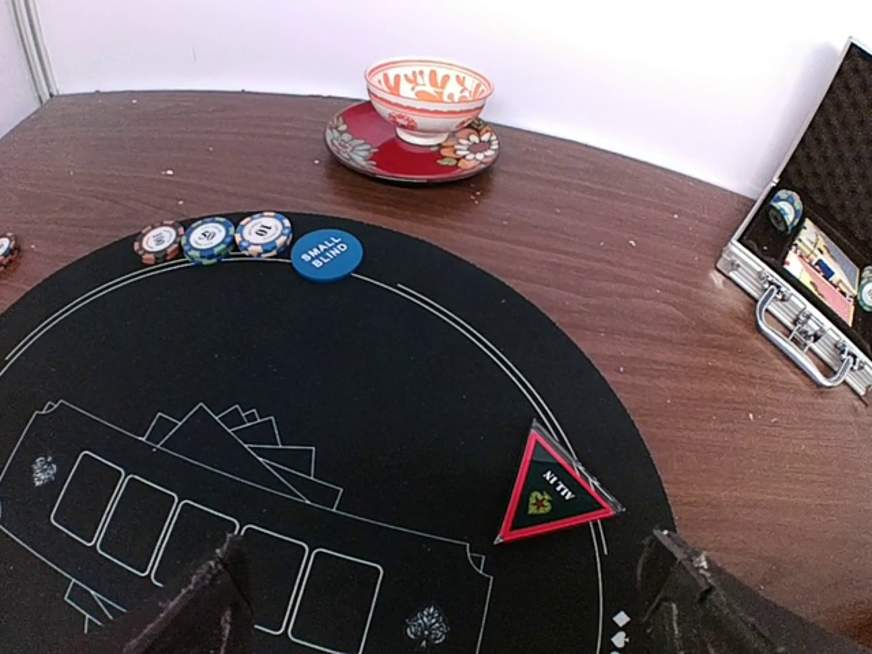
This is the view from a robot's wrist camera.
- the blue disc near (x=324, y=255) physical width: 0.048 m
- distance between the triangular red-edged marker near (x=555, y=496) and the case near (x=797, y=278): 0.293 m
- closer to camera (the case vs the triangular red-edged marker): the triangular red-edged marker
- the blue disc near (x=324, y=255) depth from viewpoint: 0.300 m
